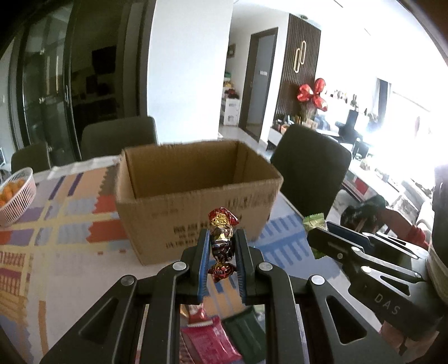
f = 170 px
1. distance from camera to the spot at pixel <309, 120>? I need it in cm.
about 231.3 cm
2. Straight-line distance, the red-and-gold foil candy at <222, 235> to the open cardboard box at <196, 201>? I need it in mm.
about 87 mm
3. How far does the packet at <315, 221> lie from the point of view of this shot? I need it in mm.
about 149 mm
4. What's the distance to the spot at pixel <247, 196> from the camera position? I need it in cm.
about 23.1 cm
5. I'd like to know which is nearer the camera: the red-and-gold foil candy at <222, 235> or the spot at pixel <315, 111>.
the red-and-gold foil candy at <222, 235>
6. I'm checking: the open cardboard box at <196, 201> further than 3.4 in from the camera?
yes
